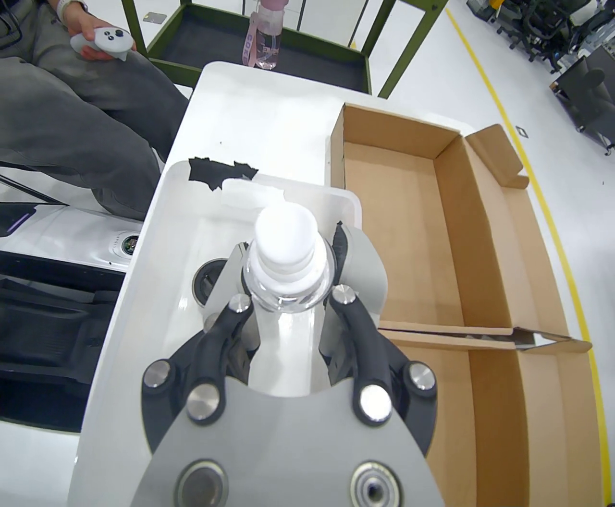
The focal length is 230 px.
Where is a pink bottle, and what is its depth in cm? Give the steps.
Pixel: (263, 34)
Opposite edges: (248, 30), (280, 35)
Size in the image = sqrt((280 - 248)^2 + (35 - 30)^2) = 32 px
Physical size: about 9.6 cm
Depth = focal length * physical size / size in the image = 230 * 9.6 / 32 = 69.0 cm
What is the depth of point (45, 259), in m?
0.448
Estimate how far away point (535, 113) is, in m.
1.971
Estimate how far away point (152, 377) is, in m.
0.067
